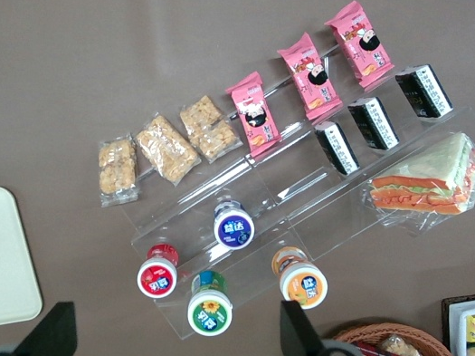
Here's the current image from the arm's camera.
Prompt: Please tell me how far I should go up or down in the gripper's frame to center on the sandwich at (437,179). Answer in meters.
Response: 0.028 meters up

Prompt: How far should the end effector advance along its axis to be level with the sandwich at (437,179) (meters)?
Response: 0.239 meters

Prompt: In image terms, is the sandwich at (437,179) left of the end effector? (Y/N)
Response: N

